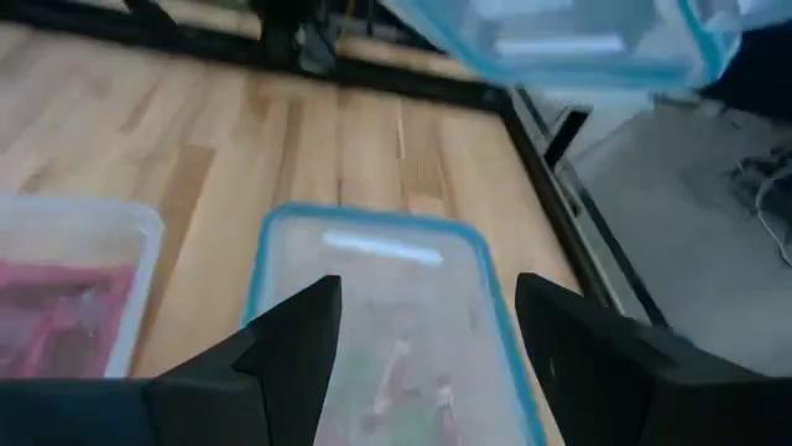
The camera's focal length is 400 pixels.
Input: 2 inches forward along the gripper axis — would that still leave it short of the pink packets located at (62, 315)?
Output: Yes.
Input: how much do we translate the arm in the plane normal to the approach direction to target the pink packets located at (62, 315)
Use inches. A rough figure will do. Write numbers in words.
Output: Left: ten inches and down: four inches.
